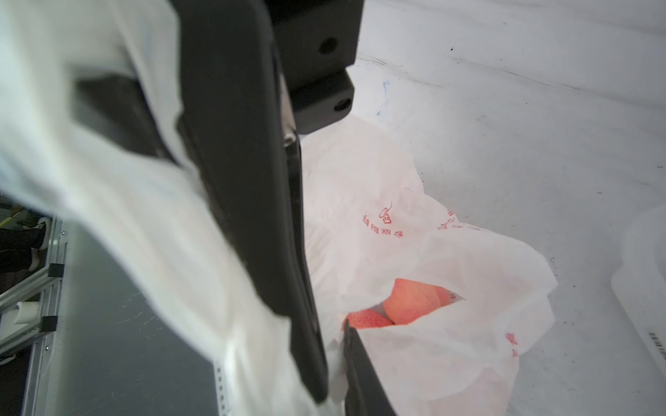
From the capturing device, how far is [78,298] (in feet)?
1.57

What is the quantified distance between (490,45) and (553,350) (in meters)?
0.36

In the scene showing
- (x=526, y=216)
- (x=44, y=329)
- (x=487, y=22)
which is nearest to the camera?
(x=526, y=216)

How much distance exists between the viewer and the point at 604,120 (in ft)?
0.94

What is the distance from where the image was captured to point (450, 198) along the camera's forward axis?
314 mm

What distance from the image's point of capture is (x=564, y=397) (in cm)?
23.3

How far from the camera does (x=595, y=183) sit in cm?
27.2

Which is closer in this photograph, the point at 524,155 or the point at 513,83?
the point at 524,155

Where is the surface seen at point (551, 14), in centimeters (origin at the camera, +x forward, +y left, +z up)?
(34.3, -29.7, 24.5)

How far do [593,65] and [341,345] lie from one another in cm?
43.3

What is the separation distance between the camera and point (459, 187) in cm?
31.4

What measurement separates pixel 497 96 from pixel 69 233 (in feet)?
2.98

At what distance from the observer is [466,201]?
30.7cm

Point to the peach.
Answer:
(411, 302)

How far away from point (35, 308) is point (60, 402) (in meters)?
0.20

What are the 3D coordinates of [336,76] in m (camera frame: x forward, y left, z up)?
(0.093, -0.001, 0.047)

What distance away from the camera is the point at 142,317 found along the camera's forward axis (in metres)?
0.41

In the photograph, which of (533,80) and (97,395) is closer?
(533,80)
